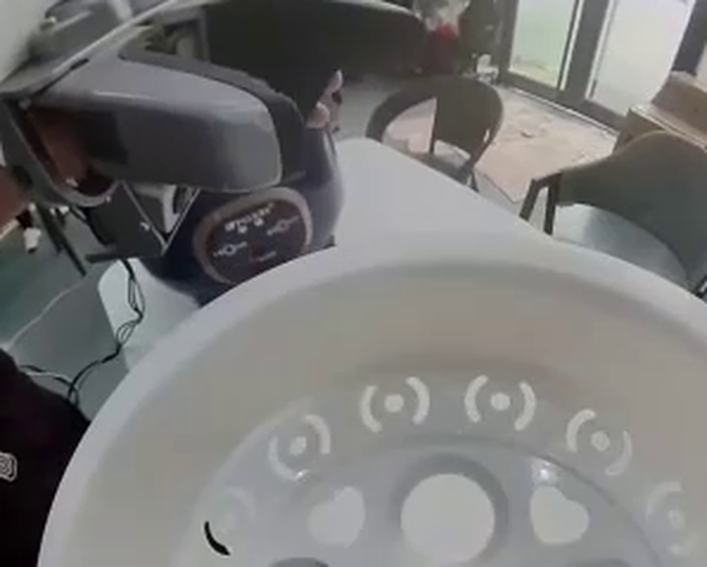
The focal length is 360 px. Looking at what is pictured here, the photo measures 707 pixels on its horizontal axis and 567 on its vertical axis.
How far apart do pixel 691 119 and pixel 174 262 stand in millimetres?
2687

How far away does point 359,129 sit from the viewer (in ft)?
9.383

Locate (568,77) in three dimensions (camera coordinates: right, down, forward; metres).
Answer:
(1.664, -1.895, 2.748)

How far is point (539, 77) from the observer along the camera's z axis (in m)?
2.994

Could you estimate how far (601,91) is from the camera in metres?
2.572

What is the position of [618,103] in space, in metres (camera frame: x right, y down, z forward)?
(1.980, -1.636, 2.484)

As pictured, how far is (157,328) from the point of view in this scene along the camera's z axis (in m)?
0.540

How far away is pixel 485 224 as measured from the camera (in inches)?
22.14

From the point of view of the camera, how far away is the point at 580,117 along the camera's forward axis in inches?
109.26

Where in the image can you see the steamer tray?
(461, 383)

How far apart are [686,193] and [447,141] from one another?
0.937 metres

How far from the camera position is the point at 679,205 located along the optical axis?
738 millimetres

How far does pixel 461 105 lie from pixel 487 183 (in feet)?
2.640

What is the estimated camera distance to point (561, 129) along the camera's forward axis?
8.544ft

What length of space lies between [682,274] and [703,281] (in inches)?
6.01
